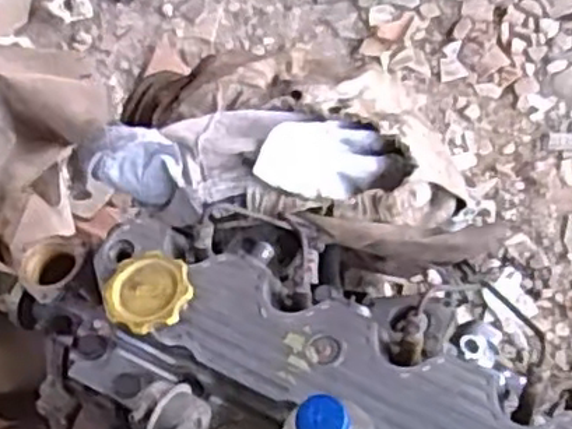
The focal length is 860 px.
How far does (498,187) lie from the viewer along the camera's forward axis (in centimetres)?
145.1

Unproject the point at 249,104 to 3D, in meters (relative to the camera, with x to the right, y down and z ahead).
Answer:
(-0.036, -0.112, 0.893)

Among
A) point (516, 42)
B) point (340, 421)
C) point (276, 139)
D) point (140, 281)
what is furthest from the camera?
point (516, 42)

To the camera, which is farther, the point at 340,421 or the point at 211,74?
the point at 211,74

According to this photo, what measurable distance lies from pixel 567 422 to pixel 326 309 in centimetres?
21.9

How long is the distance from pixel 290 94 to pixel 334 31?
75.4 cm

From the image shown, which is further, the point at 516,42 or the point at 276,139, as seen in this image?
the point at 516,42

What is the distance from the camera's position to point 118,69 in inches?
64.40

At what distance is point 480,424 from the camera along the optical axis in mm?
649

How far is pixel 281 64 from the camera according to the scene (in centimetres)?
93.4

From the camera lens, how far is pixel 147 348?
2.534 ft

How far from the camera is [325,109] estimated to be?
87.1 centimetres

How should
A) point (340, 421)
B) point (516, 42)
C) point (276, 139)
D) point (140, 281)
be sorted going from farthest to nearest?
point (516, 42) > point (276, 139) > point (140, 281) > point (340, 421)

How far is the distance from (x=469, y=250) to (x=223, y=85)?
306 millimetres

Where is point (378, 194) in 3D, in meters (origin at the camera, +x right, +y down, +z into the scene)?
(0.089, -0.019, 0.819)

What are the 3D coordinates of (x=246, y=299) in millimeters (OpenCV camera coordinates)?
(-33, 75, 749)

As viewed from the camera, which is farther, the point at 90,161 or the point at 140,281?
the point at 90,161

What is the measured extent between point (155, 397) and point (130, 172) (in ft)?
0.907

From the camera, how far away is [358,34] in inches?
62.77

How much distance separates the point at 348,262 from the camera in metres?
1.021

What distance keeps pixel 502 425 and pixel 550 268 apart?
78.5 centimetres

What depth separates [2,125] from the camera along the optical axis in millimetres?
1340

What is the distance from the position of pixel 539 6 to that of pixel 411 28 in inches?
9.68
